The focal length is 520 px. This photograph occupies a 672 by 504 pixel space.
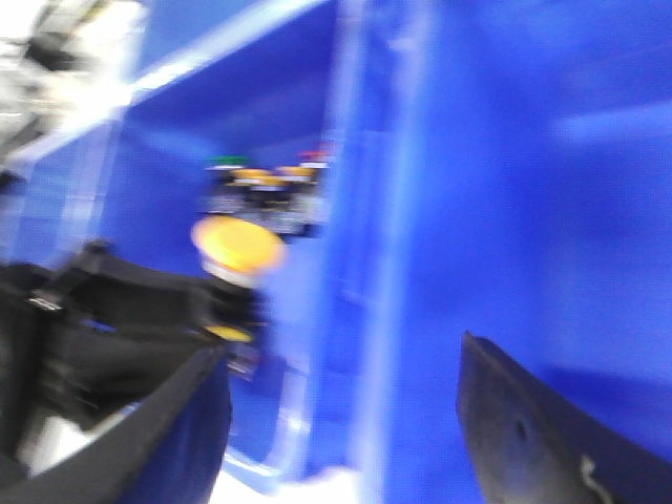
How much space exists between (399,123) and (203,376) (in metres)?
0.212

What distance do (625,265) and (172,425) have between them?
327 millimetres

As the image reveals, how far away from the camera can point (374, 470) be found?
0.235 m

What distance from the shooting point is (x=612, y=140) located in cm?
35.7

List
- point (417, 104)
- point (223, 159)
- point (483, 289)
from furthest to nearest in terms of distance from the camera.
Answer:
point (223, 159), point (483, 289), point (417, 104)

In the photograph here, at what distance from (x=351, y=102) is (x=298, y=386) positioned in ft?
0.560

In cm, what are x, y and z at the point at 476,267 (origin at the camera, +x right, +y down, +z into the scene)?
(8.2, 1.6, 29.6)

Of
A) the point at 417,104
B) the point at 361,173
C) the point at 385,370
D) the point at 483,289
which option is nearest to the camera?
the point at 385,370

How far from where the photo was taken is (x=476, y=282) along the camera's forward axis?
29.5 cm

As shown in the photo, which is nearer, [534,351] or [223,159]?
[534,351]

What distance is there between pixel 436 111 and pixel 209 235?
0.138m

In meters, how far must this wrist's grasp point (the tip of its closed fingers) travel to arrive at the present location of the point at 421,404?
0.151

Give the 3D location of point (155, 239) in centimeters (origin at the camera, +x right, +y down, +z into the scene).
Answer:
(-22.6, 0.0, 66.3)

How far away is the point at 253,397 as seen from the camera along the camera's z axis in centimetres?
53.3

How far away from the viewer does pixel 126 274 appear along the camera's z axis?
277mm

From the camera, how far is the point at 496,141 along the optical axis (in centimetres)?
32.1

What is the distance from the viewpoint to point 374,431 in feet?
0.788

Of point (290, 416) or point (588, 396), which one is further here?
point (588, 396)

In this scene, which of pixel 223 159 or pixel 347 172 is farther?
pixel 223 159

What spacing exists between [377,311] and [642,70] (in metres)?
0.259

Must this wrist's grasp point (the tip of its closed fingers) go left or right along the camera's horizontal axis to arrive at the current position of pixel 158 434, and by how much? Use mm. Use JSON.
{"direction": "left", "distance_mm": 29}

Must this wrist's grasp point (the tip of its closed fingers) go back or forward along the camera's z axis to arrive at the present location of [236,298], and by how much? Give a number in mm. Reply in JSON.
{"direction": "forward", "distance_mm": 145}

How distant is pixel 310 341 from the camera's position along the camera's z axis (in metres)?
0.287

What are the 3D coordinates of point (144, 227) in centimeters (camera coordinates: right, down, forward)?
(-23.7, -1.6, 65.3)

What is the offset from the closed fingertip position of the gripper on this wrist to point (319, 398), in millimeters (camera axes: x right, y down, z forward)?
(-10, 57, 176)

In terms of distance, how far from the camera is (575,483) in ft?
0.212

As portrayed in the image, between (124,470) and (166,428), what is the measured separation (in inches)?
0.46
